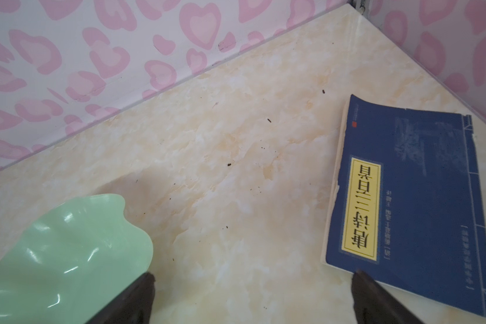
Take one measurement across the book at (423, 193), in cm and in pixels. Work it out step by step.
Physical size ≈ 18.4 cm
Endpoints: (406, 291), (438, 112)
Size in pixels = √((438 − 406)² + (291 − 112)²) = 182 px
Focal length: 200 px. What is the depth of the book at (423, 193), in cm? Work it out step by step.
Depth = focal length × physical size ÷ size in pixels = 200 × 18.4 ÷ 182 = 20.2 cm
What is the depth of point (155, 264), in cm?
24.7
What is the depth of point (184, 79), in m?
0.421
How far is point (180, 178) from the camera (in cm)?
29.3
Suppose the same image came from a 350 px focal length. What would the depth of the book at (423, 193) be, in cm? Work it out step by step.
Depth = focal length × physical size ÷ size in pixels = 350 × 18.4 ÷ 182 = 35.4 cm
